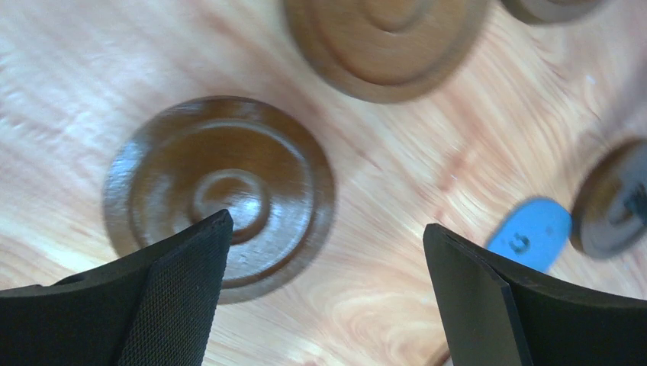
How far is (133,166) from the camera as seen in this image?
142mm

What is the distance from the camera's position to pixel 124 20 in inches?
5.17

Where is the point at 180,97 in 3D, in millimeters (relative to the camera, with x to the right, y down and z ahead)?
(-67, -40, 147)

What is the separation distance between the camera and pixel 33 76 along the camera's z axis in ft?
0.42

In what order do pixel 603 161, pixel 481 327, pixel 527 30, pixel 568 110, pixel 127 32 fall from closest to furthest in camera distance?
pixel 481 327
pixel 127 32
pixel 527 30
pixel 568 110
pixel 603 161

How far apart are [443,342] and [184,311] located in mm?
238

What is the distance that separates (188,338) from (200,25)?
0.12m

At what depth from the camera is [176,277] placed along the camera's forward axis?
0.10m

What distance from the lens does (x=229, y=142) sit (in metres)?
0.15

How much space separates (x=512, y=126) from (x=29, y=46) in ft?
0.83

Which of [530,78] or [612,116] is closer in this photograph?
[530,78]

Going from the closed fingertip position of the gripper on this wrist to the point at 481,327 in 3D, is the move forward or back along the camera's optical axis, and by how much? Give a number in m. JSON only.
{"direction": "back", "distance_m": 0.056}

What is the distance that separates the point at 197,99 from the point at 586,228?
12.33 inches

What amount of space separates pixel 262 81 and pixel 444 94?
0.10 metres

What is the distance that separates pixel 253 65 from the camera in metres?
0.15

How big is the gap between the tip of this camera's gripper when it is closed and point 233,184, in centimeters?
5.1

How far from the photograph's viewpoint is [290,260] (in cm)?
18.5

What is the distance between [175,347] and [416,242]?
16.5 cm

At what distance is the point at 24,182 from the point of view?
139 mm

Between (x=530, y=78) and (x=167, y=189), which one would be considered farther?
(x=530, y=78)

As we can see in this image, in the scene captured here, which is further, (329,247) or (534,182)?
(534,182)

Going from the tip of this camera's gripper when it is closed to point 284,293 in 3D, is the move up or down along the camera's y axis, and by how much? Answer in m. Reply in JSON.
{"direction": "down", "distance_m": 0.047}

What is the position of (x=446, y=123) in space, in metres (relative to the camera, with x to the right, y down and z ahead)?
(0.071, -0.038, 0.198)

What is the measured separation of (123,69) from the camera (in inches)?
5.38

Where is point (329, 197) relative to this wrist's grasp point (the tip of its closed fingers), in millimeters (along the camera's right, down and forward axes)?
(1, -13, 37)

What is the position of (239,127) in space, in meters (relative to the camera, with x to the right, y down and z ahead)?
(-0.042, -0.028, 0.155)

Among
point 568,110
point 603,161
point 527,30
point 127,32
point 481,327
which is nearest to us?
point 481,327
